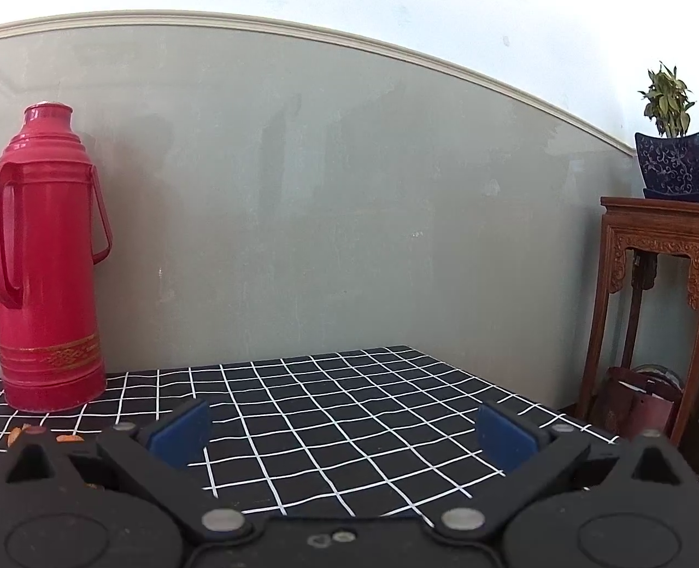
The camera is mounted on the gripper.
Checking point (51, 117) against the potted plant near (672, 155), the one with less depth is point (51, 117).
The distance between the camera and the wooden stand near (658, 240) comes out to sixty-eight centimetres.
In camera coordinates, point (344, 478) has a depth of thirty centimetres.
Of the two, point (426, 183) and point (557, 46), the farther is point (557, 46).
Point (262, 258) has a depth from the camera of sixty centimetres.
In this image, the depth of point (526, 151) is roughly eighty-two centimetres.
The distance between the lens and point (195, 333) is fifty-six centimetres.
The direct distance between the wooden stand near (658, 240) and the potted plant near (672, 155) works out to twenty-one centimetres.
